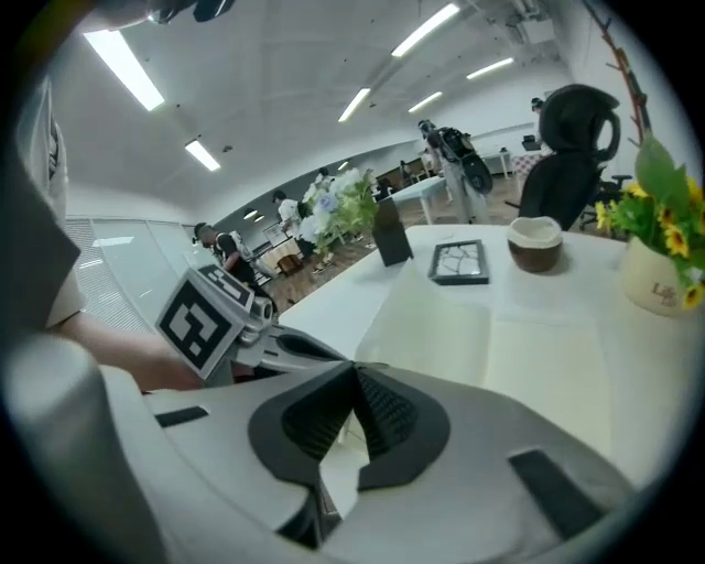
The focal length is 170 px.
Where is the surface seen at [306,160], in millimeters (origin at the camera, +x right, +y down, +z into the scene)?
(-1233, -3083, 3732)

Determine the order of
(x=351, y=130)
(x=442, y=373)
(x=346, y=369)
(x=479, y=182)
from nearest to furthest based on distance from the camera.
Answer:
(x=346, y=369), (x=442, y=373), (x=479, y=182), (x=351, y=130)

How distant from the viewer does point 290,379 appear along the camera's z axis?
0.226ft

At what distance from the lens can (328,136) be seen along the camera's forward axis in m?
3.62

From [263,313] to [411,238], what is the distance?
19.54 inches

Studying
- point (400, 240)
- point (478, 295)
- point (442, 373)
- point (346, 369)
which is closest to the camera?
point (346, 369)

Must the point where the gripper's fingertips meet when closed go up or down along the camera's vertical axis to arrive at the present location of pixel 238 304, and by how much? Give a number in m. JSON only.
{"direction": "up", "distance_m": 0.031}

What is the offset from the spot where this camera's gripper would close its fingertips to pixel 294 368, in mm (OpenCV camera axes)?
(-46, 28, 25)

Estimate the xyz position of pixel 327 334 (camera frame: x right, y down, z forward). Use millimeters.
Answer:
(-50, 110, 307)

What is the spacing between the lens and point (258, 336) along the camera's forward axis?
137mm

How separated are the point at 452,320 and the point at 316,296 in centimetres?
35.2

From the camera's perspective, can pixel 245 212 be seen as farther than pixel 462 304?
Yes

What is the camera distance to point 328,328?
12.63 inches

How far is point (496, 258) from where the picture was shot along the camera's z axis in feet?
0.87

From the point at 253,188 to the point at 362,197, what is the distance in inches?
179.77

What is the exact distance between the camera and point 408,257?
1.347 feet

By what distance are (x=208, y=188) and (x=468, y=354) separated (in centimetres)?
522.0

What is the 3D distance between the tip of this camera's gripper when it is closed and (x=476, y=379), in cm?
14.9

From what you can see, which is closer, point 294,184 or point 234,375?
point 234,375

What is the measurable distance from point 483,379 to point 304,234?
0.41 meters

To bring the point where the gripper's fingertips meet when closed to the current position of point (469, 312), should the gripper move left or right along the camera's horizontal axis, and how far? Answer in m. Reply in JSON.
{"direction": "right", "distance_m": 0.175}

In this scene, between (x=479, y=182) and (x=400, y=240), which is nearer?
(x=400, y=240)

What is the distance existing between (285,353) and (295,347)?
3.3 cm

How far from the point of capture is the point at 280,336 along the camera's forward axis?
0.548 ft

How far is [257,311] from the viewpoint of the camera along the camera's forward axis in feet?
0.50

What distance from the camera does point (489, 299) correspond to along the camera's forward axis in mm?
207

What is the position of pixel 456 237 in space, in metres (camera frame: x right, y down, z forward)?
(0.278, -0.109, 0.399)
